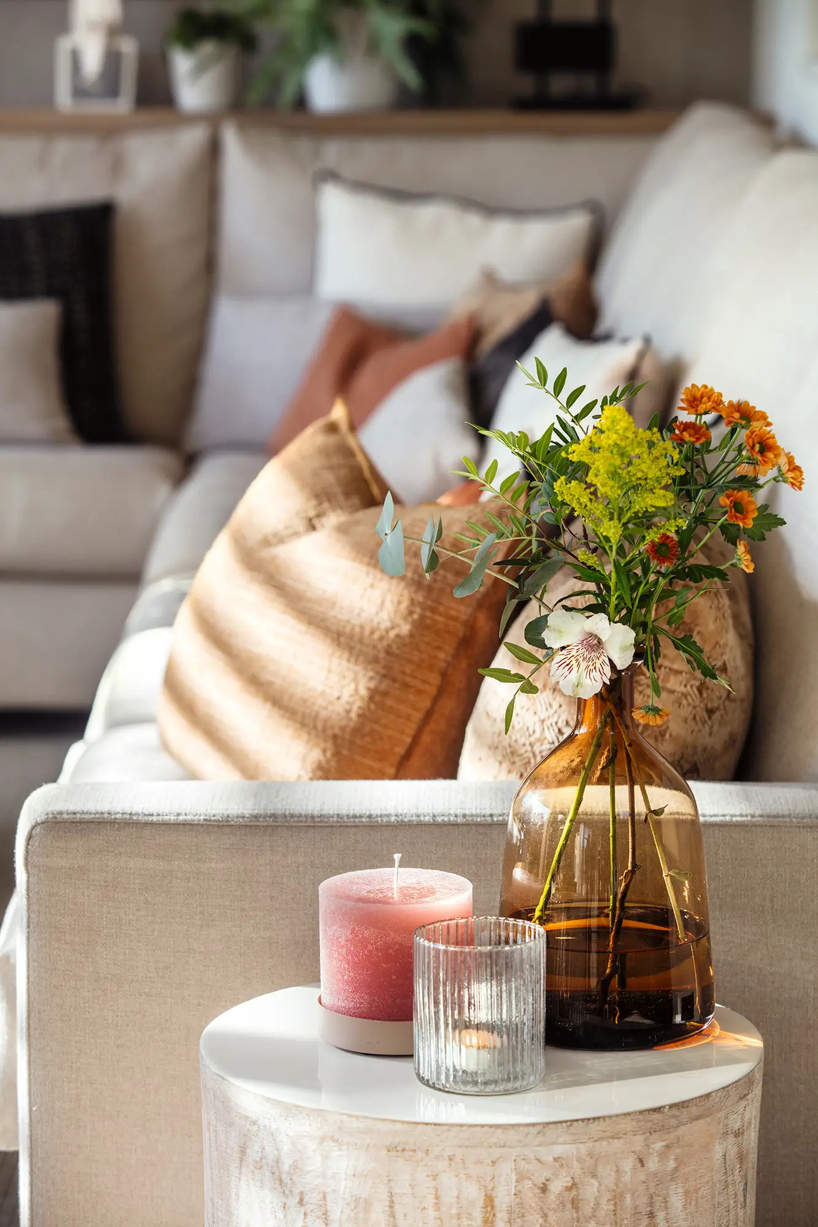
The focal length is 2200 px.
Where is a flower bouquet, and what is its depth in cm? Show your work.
Position in the image: (628, 617)
Edge pixels: (608, 1044), (618, 391)
Size in the image = √((618 − 608)² + (1044 − 391)²) = 653 px
Real size ≈ 43.9 cm
Distance from the camera = focal length × real size / size in the image = 2200 × 43.9 / 653 = 147.9 cm
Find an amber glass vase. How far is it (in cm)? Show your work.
Position in the image: (614, 883)
Edge pixels: (588, 699), (632, 1045)
Size in the image = √((632 − 588)² + (1045 − 699)²) = 349 px
Real size ≈ 23.5 cm
Distance from the camera = focal length × real size / size in the image = 2200 × 23.5 / 349 = 148.1 cm
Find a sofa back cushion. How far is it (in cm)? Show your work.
Position in the image: (402, 165)
Edge pixels: (221, 210), (648, 147)
Size in the image = √((648 − 221)² + (210 − 147)²) = 432 px
Real size ≈ 82.0 cm
Distance from the camera = focal length × real size / size in the image = 2200 × 82.0 / 432 = 417.6 cm
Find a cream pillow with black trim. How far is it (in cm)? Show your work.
Position in the image: (435, 245)
Edge pixels: (317, 248), (594, 243)
Size in the image = √((594 − 317)² + (248 − 243)²) = 277 px
Real size ≈ 50.3 cm
Distance from the camera = focal length × real size / size in the image = 2200 × 50.3 / 277 = 399.5 cm
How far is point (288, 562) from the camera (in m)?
1.934
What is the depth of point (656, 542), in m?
1.443
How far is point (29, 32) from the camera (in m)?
4.695
